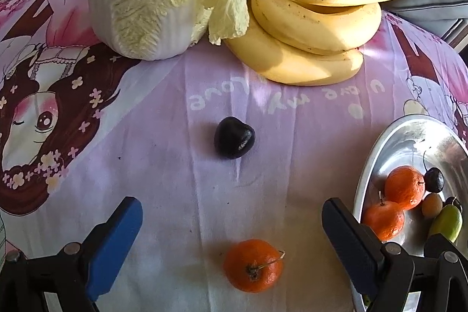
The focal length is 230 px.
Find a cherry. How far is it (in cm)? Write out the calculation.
Location: (234, 137)
Edge pixels: (222, 158), (243, 122)
Size in pixels = sqrt((243 - 222)^2 + (158 - 122)^2) = 42 px
Real size ≈ 3.0 cm
Depth = focal length * real size / size in pixels = 230 * 3.0 / 42 = 16.4 cm
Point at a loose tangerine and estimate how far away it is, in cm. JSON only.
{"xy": [253, 265], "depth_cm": 12.5}
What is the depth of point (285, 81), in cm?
20.7
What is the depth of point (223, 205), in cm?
16.4
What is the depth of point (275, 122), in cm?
19.5
